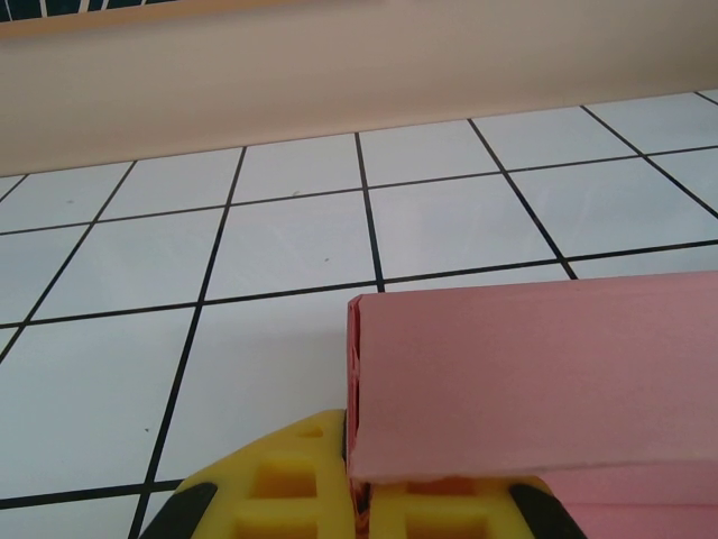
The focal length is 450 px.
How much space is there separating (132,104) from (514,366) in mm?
437

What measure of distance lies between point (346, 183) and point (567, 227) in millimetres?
152

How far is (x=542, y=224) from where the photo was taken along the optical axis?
0.267 m

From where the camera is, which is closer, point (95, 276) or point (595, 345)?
point (595, 345)

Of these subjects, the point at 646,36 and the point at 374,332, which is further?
the point at 646,36

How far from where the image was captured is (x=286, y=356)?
210mm

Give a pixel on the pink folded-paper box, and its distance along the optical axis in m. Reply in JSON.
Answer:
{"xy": [539, 372], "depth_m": 0.069}

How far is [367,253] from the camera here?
0.262 m

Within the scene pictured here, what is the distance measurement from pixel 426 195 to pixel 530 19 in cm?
20.6

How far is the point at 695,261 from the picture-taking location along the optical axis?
229 mm

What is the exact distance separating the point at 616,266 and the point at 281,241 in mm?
192

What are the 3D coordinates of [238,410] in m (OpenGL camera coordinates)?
(-0.051, -0.059, -0.190)

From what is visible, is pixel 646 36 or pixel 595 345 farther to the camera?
pixel 646 36

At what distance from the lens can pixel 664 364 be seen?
0.068m

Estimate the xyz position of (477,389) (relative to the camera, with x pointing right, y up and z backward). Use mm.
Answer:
(18, -18, -68)

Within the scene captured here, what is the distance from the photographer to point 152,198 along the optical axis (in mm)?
340

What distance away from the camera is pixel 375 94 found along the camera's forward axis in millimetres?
407

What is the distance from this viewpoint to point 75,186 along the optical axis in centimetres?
36.8
